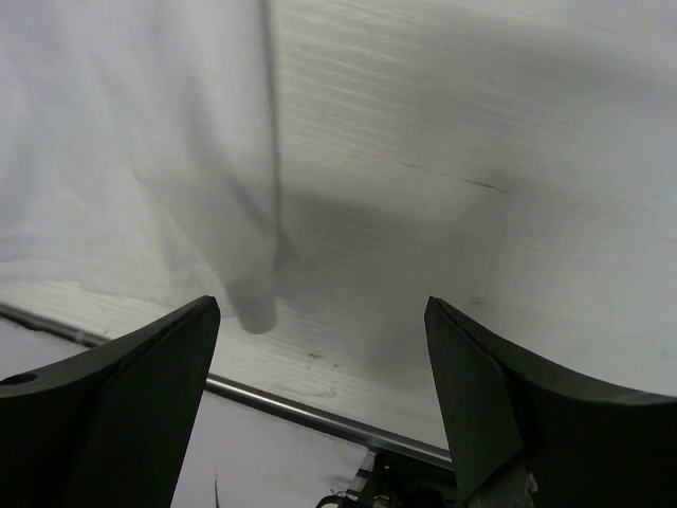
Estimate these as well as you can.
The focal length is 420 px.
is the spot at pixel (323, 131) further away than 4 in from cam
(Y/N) Y
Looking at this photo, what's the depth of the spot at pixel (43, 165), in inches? Looks like 7.1 in.
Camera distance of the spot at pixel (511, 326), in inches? Roughly 6.9 in.
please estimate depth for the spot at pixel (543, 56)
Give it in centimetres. That's 11.8 cm.
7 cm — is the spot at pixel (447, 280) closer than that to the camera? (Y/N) N
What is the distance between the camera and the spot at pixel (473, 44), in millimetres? Roughly 121 mm from the viewpoint.
